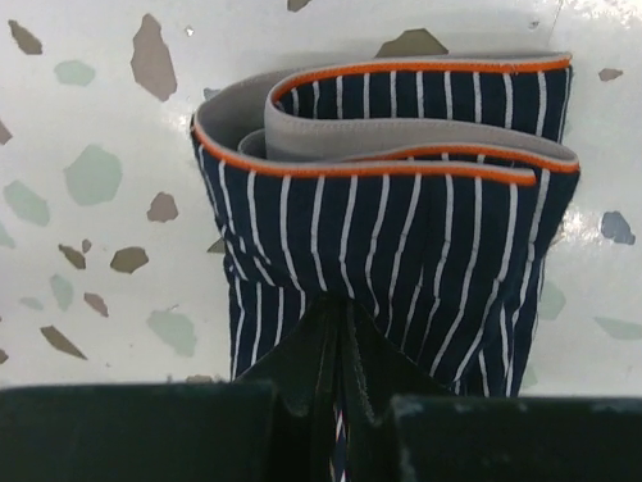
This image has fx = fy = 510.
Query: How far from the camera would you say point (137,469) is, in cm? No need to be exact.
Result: 3 cm
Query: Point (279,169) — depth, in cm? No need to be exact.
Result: 11 cm
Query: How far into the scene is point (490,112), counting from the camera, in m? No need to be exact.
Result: 0.11 m
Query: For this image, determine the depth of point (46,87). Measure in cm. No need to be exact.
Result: 14 cm
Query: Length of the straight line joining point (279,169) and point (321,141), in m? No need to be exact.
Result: 0.01 m
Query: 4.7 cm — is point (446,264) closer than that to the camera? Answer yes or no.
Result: No
